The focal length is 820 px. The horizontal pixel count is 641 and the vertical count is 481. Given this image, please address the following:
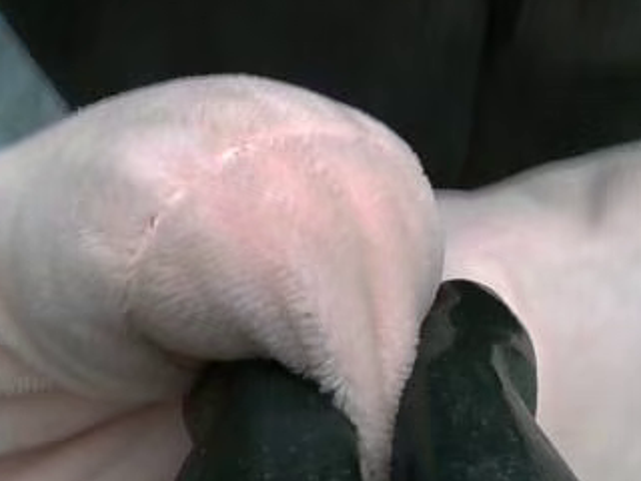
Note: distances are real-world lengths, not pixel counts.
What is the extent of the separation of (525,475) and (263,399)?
2.1 cm

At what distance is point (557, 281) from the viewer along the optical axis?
14.0cm

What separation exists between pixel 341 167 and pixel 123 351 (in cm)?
3.0

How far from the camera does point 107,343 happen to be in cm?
8.3

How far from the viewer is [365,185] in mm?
75

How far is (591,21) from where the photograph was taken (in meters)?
0.331

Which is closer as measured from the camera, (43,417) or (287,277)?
(287,277)

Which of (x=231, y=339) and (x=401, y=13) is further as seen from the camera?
(x=401, y=13)

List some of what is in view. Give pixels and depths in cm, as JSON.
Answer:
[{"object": "pillow", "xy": [245, 203], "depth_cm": 7.0}]

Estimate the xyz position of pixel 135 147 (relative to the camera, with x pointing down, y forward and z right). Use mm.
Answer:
(-9, 78, -18)

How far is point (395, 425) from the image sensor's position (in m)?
0.068

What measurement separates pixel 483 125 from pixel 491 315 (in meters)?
0.341

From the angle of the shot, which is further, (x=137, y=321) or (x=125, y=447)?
(x=125, y=447)

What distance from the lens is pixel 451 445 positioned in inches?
2.49

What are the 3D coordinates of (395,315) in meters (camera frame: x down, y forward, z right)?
(0.007, 0.072, 0.007)

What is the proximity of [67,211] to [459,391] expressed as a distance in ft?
0.139

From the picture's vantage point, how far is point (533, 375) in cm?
7.8

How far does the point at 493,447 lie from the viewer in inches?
2.48
